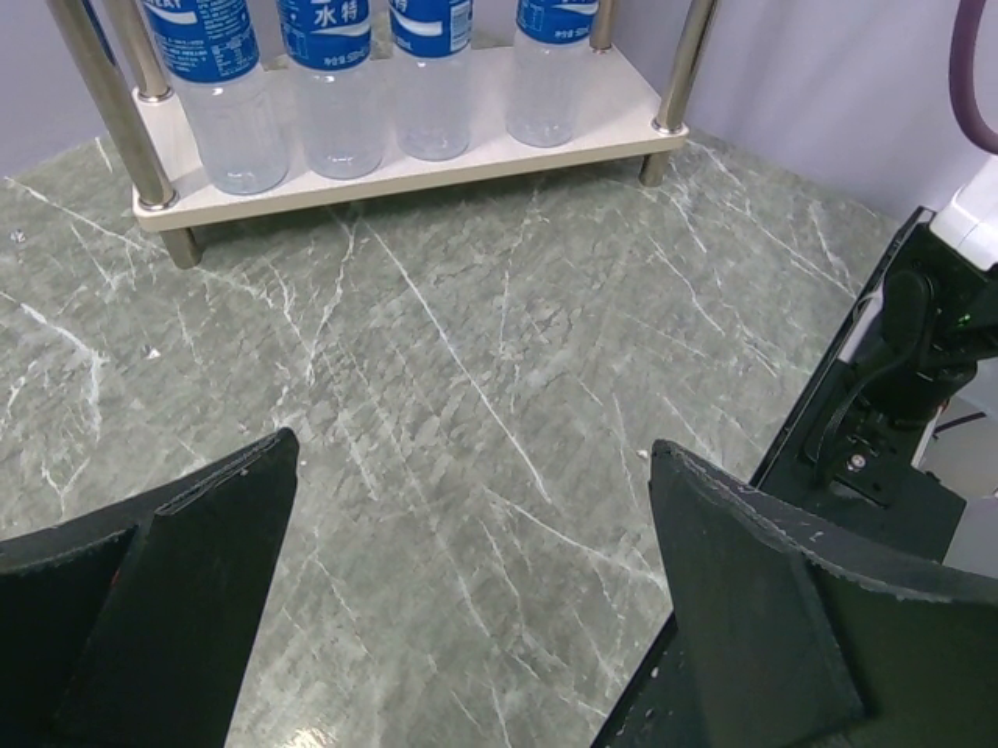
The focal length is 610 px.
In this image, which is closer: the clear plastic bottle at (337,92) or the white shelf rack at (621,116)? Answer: The clear plastic bottle
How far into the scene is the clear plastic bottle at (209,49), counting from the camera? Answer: Approx. 15.7in
